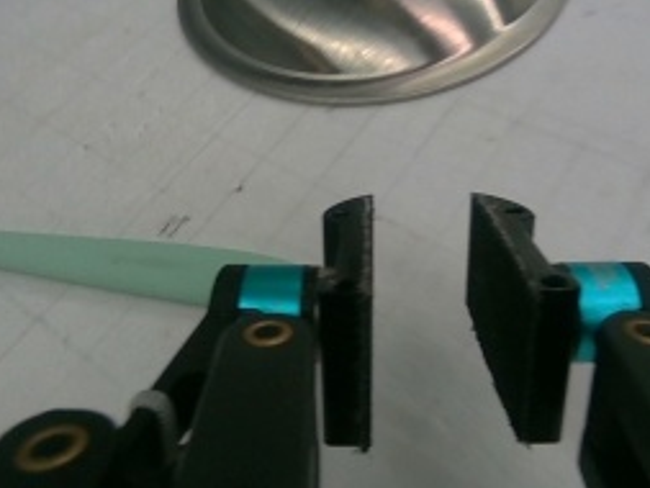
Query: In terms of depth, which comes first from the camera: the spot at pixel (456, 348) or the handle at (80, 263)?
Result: The spot at pixel (456, 348).
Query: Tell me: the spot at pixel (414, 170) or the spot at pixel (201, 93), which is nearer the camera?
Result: The spot at pixel (414, 170).
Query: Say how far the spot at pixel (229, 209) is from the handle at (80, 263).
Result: Approximately 4.2 centimeters.
